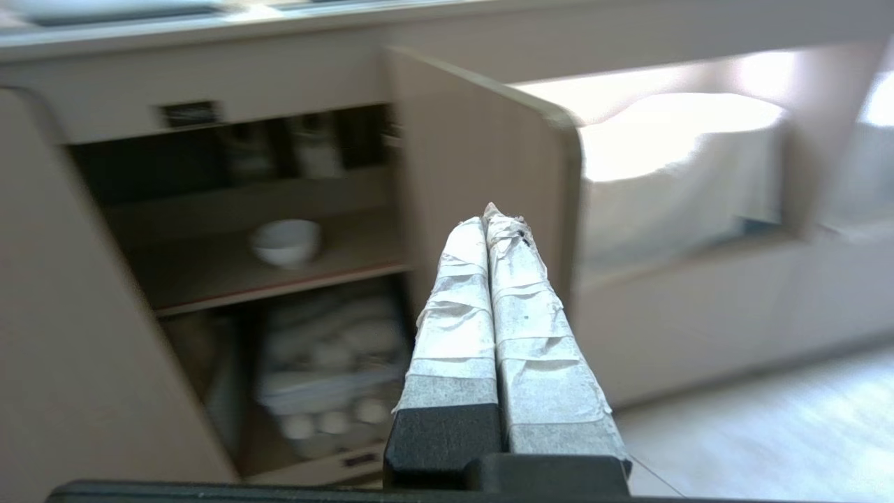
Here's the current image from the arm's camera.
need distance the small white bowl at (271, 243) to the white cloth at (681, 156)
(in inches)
31.4
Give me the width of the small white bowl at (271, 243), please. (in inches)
4.7
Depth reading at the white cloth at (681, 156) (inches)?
33.2
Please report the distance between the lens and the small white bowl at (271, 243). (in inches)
33.9
